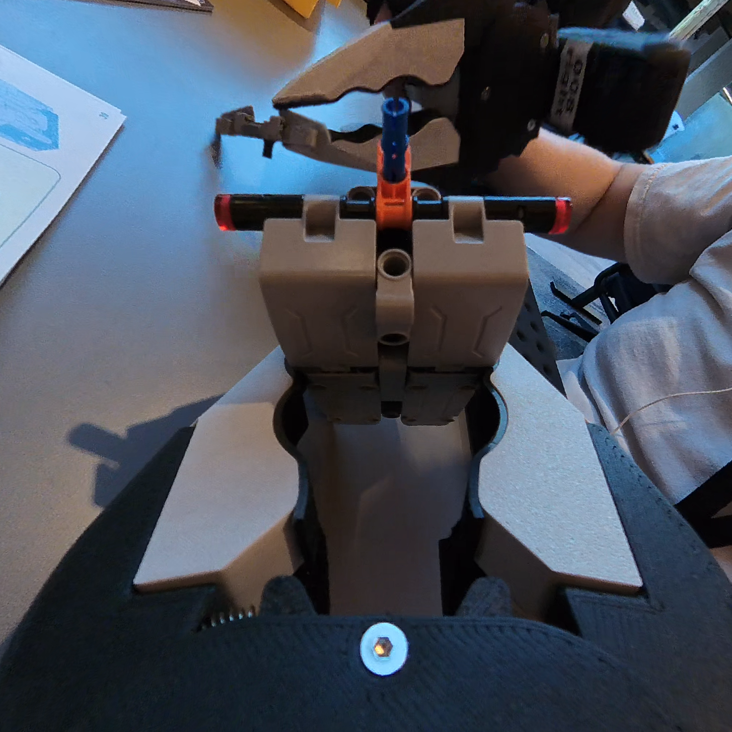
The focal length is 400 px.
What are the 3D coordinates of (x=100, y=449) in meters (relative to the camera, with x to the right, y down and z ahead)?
(-0.082, 0.027, 0.132)

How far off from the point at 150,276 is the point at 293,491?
135 millimetres

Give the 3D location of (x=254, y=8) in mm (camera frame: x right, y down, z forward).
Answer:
(-92, -303, 354)

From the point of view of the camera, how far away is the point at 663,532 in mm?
64

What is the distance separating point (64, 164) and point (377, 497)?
19.1 cm

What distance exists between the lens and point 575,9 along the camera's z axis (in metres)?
0.822

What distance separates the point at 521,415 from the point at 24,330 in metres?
0.154

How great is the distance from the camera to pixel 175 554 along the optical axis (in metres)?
0.067

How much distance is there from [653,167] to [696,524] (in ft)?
1.085

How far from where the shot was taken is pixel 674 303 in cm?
31.1

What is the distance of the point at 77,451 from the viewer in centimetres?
12.9

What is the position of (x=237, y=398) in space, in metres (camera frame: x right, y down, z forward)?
(-0.031, 0.008, 0.103)

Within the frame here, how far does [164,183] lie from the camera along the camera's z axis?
201mm

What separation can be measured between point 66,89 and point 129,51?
61 millimetres

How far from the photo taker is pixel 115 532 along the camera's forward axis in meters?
0.072

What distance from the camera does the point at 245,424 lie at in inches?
3.71

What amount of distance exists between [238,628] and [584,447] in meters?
0.071

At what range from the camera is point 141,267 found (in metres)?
0.172
